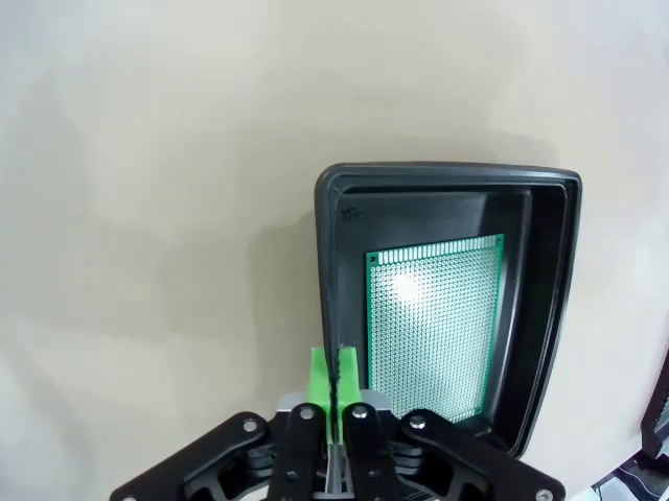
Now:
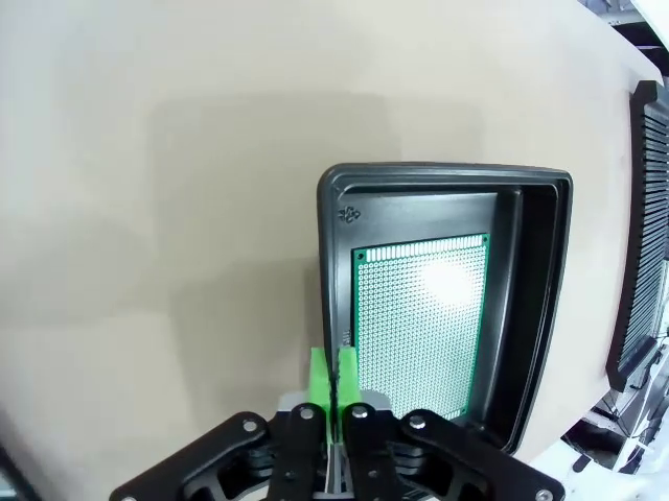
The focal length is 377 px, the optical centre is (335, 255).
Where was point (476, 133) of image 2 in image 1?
[333, 102]
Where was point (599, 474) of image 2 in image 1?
out of view
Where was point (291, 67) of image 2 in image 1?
[32, 80]
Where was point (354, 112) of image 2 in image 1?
[102, 112]
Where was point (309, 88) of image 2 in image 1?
[50, 98]
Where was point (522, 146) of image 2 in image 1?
[454, 117]
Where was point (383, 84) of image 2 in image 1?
[143, 62]
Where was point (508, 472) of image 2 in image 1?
on the gripper
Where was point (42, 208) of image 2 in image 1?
out of view
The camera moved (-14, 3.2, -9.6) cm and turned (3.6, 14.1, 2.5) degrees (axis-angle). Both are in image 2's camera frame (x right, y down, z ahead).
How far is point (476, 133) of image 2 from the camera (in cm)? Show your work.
In image 1: (333, 102)
Lens distortion: too large to triangulate
Estimated depth ~ 24.5 cm
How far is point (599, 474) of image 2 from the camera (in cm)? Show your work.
In image 1: out of view, so can't triangulate
Estimated depth ~ 51.0 cm
